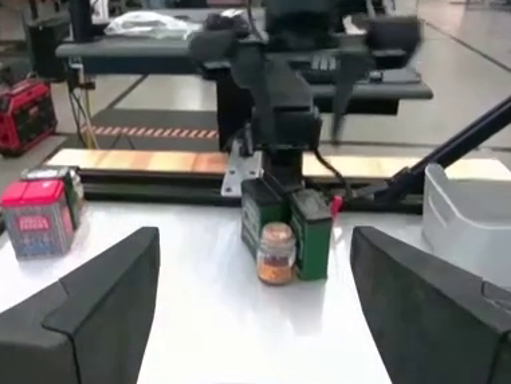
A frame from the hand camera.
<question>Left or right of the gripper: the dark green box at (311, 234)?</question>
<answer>Right, as far as I can tell.</answer>
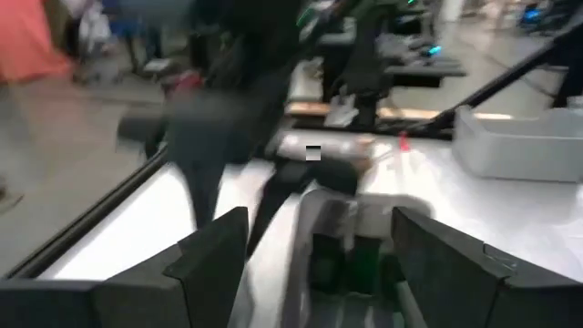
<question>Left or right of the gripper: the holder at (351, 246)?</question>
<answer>Right, as far as I can tell.</answer>
